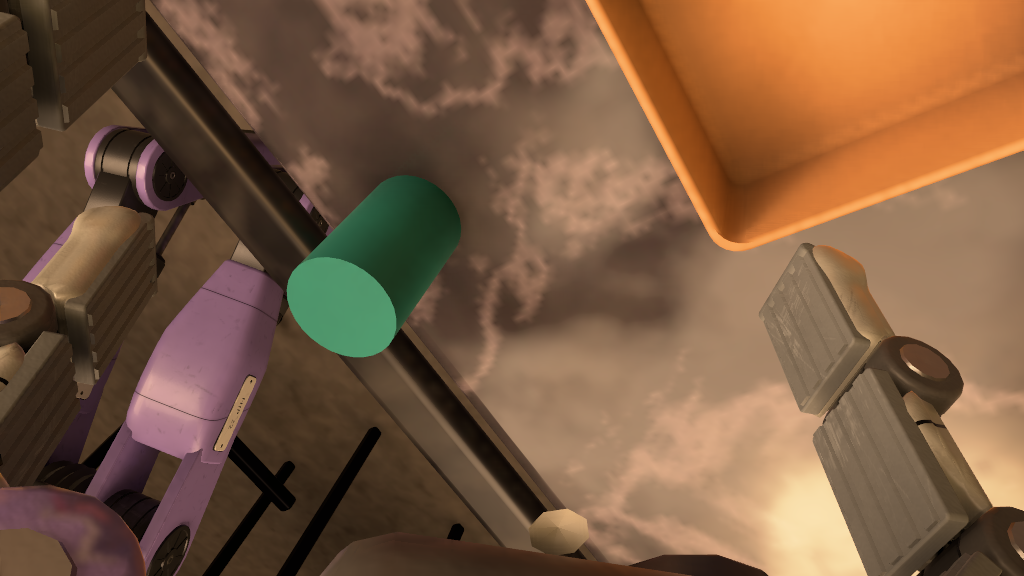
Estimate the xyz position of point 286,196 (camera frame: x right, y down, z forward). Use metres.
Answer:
(-0.108, -0.044, 0.366)

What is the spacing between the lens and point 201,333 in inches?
33.48

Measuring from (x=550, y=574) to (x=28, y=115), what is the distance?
10.1 centimetres

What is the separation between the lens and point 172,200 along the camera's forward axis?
3.207 ft

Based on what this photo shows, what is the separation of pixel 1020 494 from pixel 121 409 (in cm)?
215.4

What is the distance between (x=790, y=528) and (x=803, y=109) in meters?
0.22

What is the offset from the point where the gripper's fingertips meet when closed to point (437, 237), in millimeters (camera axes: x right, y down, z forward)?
(-26, -6, 171)

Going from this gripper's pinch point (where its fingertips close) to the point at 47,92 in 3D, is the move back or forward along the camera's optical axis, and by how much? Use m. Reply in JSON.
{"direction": "back", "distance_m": 0.048}

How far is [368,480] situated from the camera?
1926 millimetres

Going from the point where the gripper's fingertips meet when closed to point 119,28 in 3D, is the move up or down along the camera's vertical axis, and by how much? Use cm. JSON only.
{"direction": "up", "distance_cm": 2.5}

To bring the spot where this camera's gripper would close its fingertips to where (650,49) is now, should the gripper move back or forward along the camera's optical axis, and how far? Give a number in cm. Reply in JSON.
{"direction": "forward", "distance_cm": 10.5}

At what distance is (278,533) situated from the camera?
2.16 meters

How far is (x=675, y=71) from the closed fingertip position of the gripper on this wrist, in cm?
15.4

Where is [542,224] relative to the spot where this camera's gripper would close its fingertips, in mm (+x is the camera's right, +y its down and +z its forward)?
(19, -13, 183)

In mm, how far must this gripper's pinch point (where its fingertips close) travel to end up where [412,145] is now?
190

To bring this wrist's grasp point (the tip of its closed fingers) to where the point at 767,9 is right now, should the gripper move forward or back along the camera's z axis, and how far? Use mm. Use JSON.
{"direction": "forward", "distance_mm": 109}

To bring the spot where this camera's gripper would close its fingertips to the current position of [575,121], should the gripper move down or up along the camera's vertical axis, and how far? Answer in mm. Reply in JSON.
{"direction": "up", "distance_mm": 52}

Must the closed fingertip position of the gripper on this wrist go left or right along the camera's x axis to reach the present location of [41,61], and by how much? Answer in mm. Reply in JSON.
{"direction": "left", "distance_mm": 58}

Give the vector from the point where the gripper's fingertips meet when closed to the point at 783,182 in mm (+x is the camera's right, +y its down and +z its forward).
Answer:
(104, -23, 123)

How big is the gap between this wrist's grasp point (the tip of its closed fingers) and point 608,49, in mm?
160
